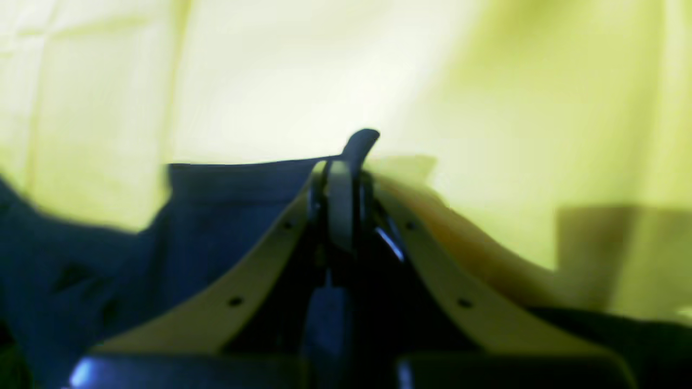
What depth would a depth sensor at the camera report for pixel <663, 245>?
=> Roughly 98 millimeters from the viewpoint.
What's the range from the camera to the T-shirt at pixel <216, 216>?
=> Roughly 154 millimeters.
Depth check: is pixel <605, 161> in front of pixel <264, 52> from the camera's point of view?
=> yep
Tell me the distance from the viewpoint to pixel <383, 206>.
=> Around 93 millimeters.
What's the camera depth reading for pixel <305, 40>?
=> I'd estimate 148 millimeters.
Depth of pixel <308, 206> from the viewer?
=> It's about 93 millimeters away.
